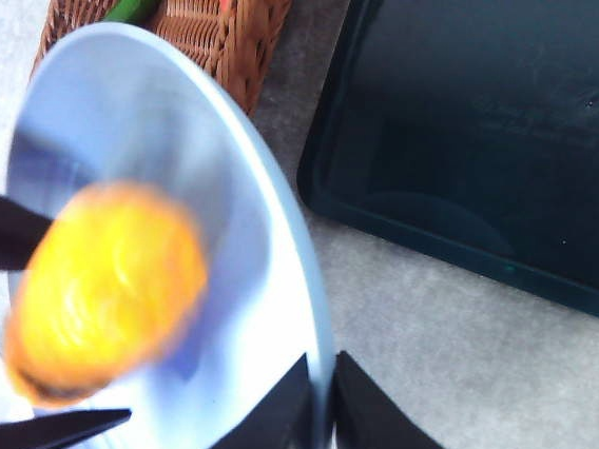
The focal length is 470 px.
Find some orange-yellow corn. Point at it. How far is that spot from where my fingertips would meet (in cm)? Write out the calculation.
Where the fingertips would meet: pixel (326, 365), depth ~ 12.3 cm
Orange-yellow corn: pixel (110, 285), depth ~ 14.6 cm
Forward = object depth - fingertip depth = 14.6 - 12.3 = 2.3 cm
Right of the fingertips ~ -6.6 cm
Down from the fingertips ~ -1.9 cm
Distance = sqrt(forward**2 + right**2 + down**2) = sqrt(2.3**2 + (-6.6)**2 + (-1.9)**2) = 7.2 cm
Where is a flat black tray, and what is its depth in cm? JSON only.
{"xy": [505, 137], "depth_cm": 21.4}
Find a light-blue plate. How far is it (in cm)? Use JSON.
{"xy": [188, 137], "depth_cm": 15.2}
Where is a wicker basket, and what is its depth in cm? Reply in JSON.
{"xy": [220, 31], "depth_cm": 24.1}
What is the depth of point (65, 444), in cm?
16.5
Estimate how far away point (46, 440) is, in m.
0.162
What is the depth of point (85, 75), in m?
0.160
